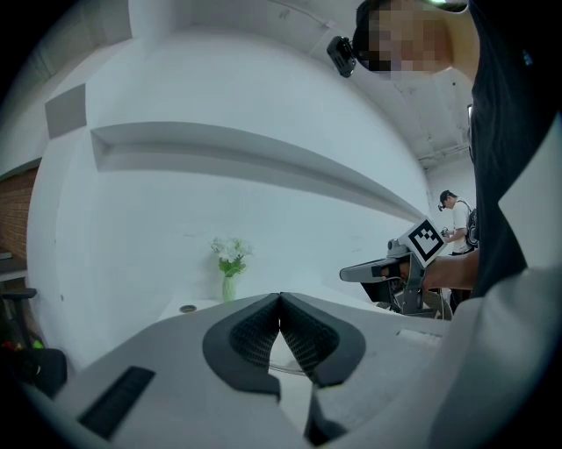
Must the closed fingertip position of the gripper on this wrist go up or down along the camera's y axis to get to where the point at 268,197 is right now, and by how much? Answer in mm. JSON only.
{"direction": "up", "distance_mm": 201}

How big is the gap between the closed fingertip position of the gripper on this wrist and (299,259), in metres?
0.65

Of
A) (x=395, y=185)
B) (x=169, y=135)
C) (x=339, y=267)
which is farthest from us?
(x=395, y=185)

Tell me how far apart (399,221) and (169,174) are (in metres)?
2.37

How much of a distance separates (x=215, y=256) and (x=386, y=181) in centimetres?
154.8

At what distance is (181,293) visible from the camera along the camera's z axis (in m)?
0.47

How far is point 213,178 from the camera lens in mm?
570

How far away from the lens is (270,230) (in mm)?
672

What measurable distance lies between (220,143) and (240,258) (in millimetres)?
547

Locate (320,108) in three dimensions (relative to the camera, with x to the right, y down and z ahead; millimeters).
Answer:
(281, -840, 738)

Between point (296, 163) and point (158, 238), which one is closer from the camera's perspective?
point (158, 238)

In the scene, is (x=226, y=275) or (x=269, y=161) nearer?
(x=226, y=275)

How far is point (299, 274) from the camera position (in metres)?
0.73

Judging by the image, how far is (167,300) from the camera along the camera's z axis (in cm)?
44.1

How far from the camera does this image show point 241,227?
0.61 metres

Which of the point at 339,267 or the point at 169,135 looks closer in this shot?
the point at 169,135

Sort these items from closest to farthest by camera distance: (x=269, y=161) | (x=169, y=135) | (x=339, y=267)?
(x=169, y=135) → (x=269, y=161) → (x=339, y=267)

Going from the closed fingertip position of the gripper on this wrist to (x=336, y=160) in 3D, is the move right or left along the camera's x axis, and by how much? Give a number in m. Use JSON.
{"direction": "right", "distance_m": 0.336}

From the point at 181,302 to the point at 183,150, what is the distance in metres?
0.72

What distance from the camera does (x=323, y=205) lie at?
833mm

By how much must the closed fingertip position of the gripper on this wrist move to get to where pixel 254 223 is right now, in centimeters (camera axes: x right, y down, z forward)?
(-13.7, -6.7, 53.0)

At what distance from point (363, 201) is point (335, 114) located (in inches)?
29.71

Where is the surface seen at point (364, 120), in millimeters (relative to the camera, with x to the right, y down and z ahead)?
(887, -1113, 1033)

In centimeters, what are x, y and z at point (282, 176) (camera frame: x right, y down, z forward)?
(1.0, -28.0, 72.3)

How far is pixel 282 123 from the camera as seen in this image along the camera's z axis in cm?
58.2

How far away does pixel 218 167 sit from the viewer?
581 millimetres

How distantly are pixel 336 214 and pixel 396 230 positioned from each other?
1203 mm
